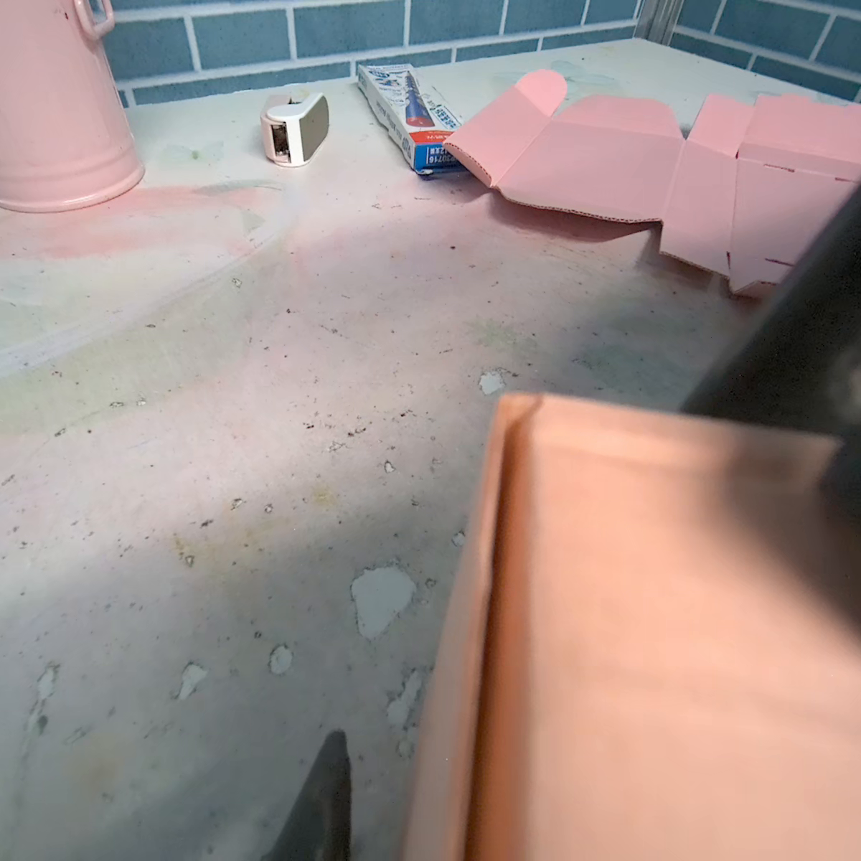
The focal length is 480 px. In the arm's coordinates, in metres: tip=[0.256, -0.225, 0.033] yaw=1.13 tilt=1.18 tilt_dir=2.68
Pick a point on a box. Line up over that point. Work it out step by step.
Box: pixel (410, 109)
Going straight down, the gripper lands at: (384, 782)
Error right in the image ≈ 0.016 m
Error up in the image ≈ 0.408 m
Image right, in the arm's axes = (cos(yaw), sin(yaw)) = (cos(1.13), sin(1.13)) = (0.427, 0.904)
Image up, in the arm's axes = (-sin(yaw), cos(yaw)) = (-0.904, 0.427)
Move = error right × image right + error up × image up = 0.016 × (0.427, 0.904) + 0.408 × (-0.904, 0.427) = (-0.362, 0.189) m
New position = tip + move = (0.256, -0.225) + (-0.362, 0.189) = (-0.106, -0.036) m
Length of the move = √((-0.362)² + 0.189²) = 0.408 m
Already lined up (within 0.02 m)? 0.408 ≥ 0.02, so no
